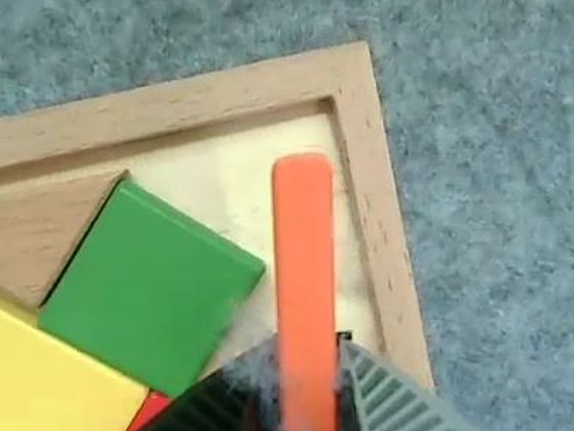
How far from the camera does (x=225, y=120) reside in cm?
13.8

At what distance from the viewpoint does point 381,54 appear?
5.77 inches

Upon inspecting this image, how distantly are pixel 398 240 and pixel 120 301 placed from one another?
2.40 inches

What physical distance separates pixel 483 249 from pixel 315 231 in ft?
0.208

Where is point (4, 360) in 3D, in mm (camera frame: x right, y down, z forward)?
(-59, 30, 138)

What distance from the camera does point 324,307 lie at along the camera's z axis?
10.8 centimetres

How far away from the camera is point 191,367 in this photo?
13.9 centimetres

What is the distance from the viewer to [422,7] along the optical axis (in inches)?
5.76

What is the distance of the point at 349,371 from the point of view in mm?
113

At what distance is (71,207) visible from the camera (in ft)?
0.445

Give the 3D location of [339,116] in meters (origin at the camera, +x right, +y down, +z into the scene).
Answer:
(0.011, -0.021, 0.138)

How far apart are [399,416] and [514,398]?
69mm

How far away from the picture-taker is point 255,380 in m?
0.114

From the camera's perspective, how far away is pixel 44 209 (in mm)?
135

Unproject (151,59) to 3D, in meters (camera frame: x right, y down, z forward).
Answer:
(-0.029, -0.033, 0.144)

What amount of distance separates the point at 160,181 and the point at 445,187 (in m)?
0.065
